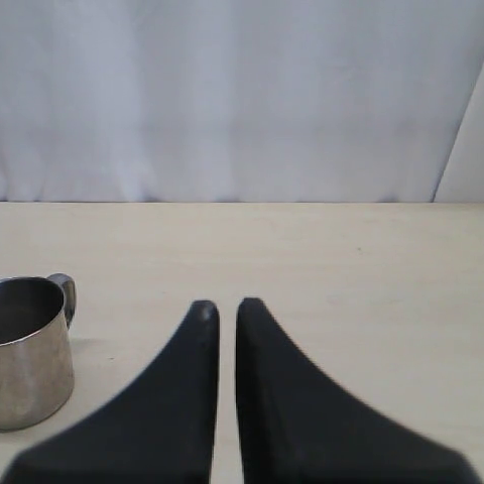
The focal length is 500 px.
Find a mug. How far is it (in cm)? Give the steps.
Pixel: (4, 330)
Opposite edges: (4, 279), (16, 429)
Span in pixels = sqrt((16 - 4)**2 + (429 - 279)**2) = 150 px
Real span ~ 11.1 cm
Distance = focal length * real span / span in pixels = 500 * 11.1 / 150 = 37.0 cm
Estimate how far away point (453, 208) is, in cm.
71.4
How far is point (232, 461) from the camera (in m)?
0.340
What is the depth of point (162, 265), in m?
0.568
